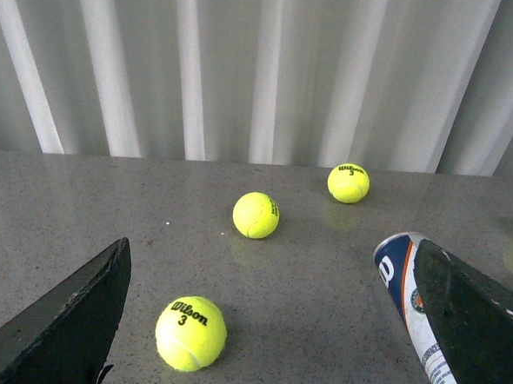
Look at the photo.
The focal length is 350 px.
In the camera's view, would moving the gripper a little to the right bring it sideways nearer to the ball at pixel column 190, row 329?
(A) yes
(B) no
(B)
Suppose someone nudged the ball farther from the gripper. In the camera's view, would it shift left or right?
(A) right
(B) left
(B)
